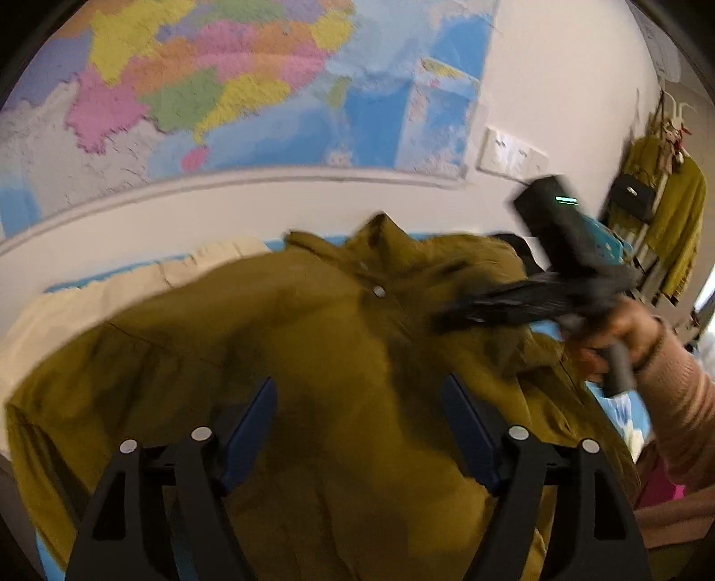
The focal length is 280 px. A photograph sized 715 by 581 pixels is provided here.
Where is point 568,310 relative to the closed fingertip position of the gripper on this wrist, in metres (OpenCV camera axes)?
(0.148, -0.032, 0.020)

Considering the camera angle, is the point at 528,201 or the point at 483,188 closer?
the point at 528,201

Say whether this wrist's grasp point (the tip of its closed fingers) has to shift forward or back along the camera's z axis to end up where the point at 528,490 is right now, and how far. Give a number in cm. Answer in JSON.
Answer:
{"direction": "back", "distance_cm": 8.3}

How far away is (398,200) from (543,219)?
0.956ft

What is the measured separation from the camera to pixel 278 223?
369 mm

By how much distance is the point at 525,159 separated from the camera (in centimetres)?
45.3

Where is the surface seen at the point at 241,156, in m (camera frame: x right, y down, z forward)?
(-0.142, -0.187, 0.284)

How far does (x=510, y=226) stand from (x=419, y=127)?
381mm

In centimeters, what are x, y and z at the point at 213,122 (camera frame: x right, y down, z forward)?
(-16.8, -21.8, 23.8)

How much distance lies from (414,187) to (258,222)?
25.0cm

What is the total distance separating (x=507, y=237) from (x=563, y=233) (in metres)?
0.47

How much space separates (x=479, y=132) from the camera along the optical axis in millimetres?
375

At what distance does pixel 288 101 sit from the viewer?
0.26 m

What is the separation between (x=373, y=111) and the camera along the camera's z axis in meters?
0.30

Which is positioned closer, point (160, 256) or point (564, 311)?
point (564, 311)

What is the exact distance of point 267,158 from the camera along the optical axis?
0.30m

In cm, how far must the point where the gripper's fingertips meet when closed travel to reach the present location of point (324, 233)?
32.1

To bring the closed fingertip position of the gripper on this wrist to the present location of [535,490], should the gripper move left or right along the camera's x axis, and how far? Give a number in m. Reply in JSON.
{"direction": "right", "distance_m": 0.045}

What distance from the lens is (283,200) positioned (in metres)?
0.35

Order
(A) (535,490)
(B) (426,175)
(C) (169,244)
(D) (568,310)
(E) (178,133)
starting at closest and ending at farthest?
(A) (535,490) → (D) (568,310) → (E) (178,133) → (C) (169,244) → (B) (426,175)

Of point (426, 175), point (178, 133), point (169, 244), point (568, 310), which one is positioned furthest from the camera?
point (426, 175)

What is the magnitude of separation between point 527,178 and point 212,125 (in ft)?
2.05

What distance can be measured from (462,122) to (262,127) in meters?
0.31

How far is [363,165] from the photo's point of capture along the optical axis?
1.170ft

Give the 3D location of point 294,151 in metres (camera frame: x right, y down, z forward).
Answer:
(-0.080, -0.200, 0.307)

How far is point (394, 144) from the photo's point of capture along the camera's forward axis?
34.8cm

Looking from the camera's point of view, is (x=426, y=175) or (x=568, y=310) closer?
(x=568, y=310)
